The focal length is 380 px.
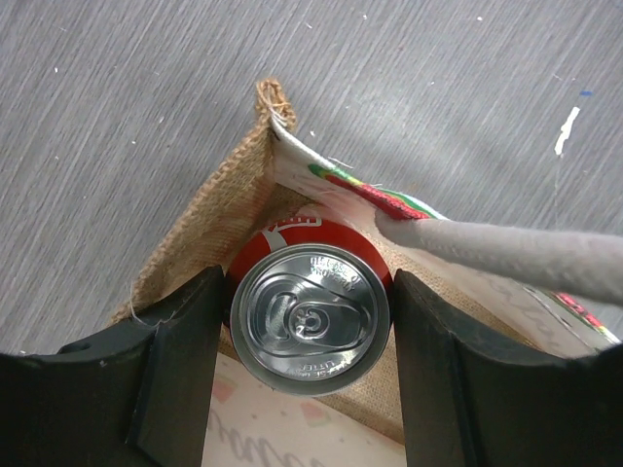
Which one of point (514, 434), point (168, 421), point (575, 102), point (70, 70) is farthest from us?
point (575, 102)

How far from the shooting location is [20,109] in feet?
0.717

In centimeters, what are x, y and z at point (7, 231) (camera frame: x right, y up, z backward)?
(-18.4, 0.2, -22.8)

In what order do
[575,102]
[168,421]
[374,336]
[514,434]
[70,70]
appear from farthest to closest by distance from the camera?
[575,102], [70,70], [374,336], [168,421], [514,434]

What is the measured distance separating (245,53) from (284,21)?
0.097 feet

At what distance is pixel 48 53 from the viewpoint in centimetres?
21.5

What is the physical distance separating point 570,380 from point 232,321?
100 mm

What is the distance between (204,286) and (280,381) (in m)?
0.042

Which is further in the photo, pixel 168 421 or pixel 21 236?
pixel 21 236

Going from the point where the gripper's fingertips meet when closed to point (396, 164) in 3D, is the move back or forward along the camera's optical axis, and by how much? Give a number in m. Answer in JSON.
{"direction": "forward", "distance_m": 0.092}

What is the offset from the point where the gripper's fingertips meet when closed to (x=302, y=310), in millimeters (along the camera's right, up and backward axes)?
(-1, -8, 23)

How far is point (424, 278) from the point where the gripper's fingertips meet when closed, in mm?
126

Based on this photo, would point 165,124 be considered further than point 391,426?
No

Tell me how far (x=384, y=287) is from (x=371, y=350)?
2.2 cm

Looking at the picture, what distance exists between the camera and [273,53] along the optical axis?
0.225 m

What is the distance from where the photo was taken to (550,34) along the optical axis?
0.236 meters

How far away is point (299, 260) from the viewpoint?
0.125 meters

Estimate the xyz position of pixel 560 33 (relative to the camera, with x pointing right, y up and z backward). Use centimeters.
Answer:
(15.6, 12.7, -23.7)

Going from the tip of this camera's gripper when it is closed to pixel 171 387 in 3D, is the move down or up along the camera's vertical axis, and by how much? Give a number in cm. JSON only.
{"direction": "down", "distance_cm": 2.0}

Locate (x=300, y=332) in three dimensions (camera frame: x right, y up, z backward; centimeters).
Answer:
(-0.4, -3.2, -12.7)

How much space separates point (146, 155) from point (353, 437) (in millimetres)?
213

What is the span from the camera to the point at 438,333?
3.52 inches

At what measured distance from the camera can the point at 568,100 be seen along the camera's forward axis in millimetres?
243

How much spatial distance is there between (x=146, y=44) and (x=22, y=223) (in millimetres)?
131

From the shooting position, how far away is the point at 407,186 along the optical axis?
0.244 meters

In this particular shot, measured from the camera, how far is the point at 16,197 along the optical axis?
22.6cm

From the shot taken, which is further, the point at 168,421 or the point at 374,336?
the point at 374,336
